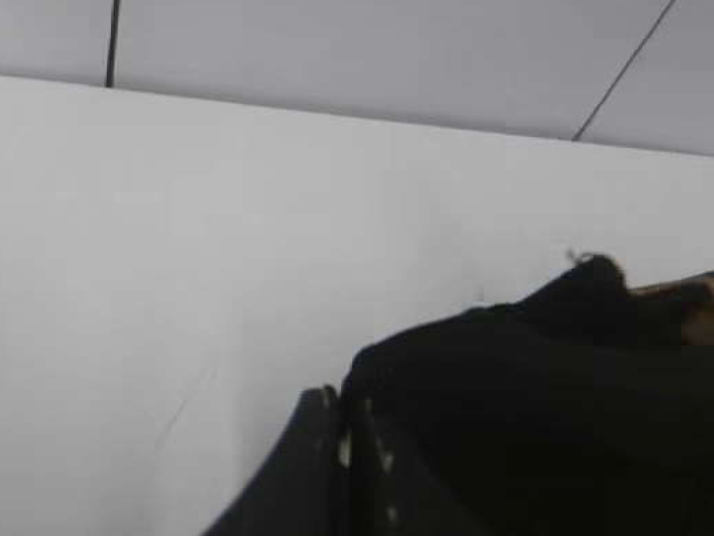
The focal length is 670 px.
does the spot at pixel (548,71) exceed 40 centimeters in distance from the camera Yes.
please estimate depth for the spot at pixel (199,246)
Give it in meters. That's 0.38 meters.
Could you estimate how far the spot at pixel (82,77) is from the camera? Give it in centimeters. Somewhere near 44 centimeters.
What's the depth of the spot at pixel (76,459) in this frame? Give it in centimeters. Roughly 27 centimeters.
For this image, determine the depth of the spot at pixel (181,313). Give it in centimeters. About 34 centimeters from the camera.
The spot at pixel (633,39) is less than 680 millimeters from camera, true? Yes.
